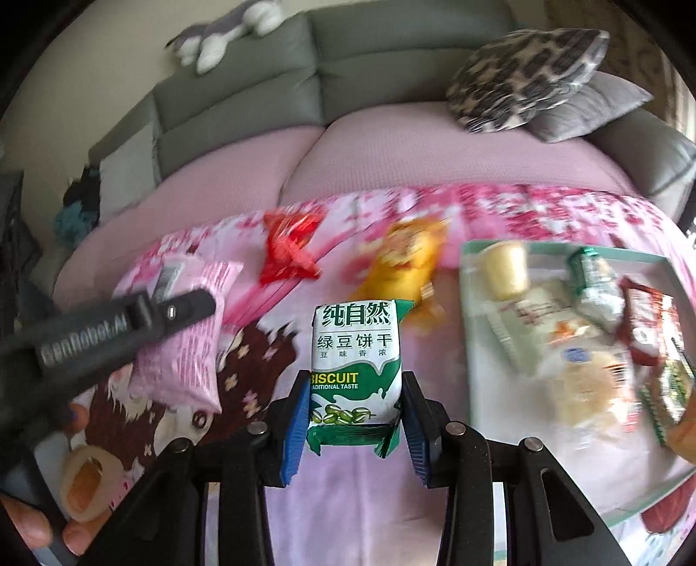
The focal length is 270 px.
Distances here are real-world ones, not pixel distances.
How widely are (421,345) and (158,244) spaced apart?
0.495 metres

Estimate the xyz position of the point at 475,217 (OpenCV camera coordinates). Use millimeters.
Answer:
(136, -100, 264)

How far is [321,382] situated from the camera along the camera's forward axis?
111 mm

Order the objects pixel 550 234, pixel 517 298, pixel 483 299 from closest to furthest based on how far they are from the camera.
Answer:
pixel 517 298 → pixel 483 299 → pixel 550 234

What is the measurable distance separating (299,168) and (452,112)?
358 mm

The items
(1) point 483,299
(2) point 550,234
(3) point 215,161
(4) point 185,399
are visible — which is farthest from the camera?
(3) point 215,161

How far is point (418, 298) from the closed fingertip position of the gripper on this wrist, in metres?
0.088

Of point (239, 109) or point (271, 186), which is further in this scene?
point (239, 109)

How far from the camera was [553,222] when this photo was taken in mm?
237

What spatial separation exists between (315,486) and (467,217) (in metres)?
0.292

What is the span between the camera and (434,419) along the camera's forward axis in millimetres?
83

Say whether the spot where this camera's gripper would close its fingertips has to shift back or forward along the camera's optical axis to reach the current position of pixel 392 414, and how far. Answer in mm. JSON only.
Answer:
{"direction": "back", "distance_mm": 26}

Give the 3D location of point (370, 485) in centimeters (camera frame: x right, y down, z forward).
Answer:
(1.1, 11.2, 14.2)

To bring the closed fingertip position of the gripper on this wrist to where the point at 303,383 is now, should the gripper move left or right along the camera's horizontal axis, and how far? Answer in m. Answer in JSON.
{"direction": "left", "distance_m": 0.022}

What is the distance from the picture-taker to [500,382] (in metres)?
0.160

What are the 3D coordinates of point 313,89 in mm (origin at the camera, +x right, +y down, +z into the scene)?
(-133, -741, 684)

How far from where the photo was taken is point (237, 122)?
2.376 ft

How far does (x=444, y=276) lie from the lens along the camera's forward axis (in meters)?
0.226

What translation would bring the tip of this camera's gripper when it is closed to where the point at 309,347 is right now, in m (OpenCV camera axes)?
(-0.036, -0.004, 0.084)

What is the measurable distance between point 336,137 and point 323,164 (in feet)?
0.513

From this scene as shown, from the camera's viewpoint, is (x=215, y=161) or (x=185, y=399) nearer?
(x=185, y=399)

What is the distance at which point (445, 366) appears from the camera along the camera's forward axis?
0.589 feet

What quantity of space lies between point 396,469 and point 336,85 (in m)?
0.975

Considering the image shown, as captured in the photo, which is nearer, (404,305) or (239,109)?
(404,305)

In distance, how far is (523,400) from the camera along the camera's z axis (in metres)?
0.148

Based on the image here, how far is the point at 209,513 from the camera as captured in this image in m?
0.139

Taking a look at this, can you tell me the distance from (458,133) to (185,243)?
1.686ft
